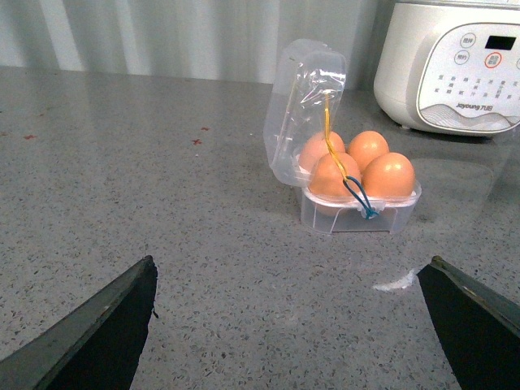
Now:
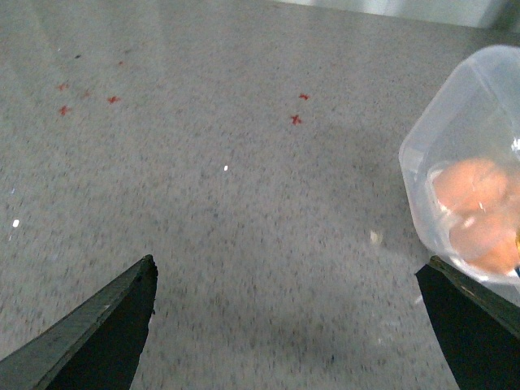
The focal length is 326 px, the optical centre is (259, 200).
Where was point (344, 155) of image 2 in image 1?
[235, 160]
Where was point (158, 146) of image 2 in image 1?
[68, 163]
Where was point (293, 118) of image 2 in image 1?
[194, 141]
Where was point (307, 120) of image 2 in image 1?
[206, 142]
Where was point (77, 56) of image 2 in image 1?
[0, 112]
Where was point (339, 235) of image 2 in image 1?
[226, 206]
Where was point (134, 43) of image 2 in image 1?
[57, 103]
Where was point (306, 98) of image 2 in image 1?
[207, 130]
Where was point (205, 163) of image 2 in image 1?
[111, 171]
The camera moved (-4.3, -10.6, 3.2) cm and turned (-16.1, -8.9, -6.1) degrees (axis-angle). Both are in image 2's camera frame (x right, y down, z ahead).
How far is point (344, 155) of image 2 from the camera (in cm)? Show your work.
Match in image 1: (235, 160)
Lens distortion: small
Without the rotation = (235, 160) rotated by (16.1, 8.9, 6.1) degrees = (296, 61)
Parallax in y = 61 - 155 = -94 px
Pixels from centre = 61 - 200 = -139 px
Depth = (focal length * move down - pixels from centre * move ahead) / parallax = (326 * (-10.6) - (-139) * 3.2) / (-94) = (-3455.6 - (-444.8)) / (-94) = -3010.8 / (-94) = 32.0 cm
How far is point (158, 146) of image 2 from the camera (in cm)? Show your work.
Match in image 1: (68, 163)
Lens distortion: small
Without the rotation = (68, 163) rotated by (16.1, 8.9, 6.1) degrees = (129, 53)
Parallax in y = 53 - 146 = -93 px
Pixels from centre = 53 - 200 = -147 px
Depth = (focal length * move down - pixels from centre * move ahead) / parallax = (326 * (-10.6) - (-147) * 3.2) / (-93) = (-3455.6 - (-470.4)) / (-93) = -2985.2 / (-93) = 32.1 cm
